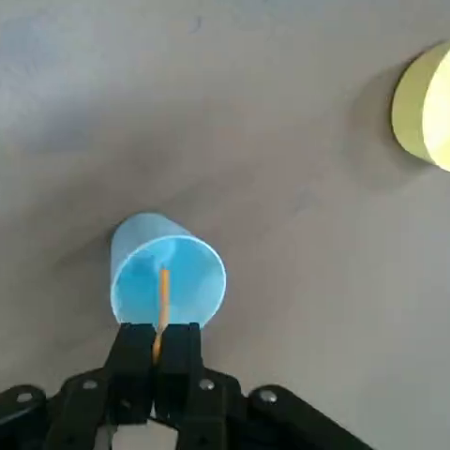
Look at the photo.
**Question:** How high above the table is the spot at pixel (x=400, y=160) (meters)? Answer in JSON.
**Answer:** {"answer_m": 0.000}

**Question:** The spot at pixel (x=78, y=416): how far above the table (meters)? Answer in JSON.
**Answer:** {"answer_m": 0.207}

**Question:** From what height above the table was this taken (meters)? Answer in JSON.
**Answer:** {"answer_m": 0.280}

